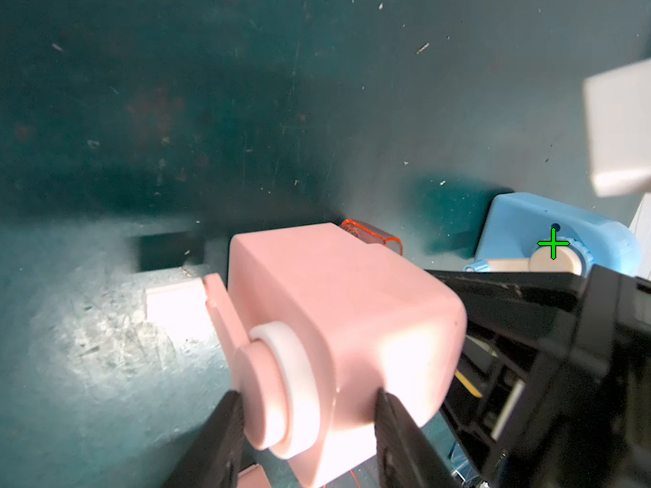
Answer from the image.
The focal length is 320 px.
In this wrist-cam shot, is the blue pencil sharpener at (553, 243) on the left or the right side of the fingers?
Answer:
right
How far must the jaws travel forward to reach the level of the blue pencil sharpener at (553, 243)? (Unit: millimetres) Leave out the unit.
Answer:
115
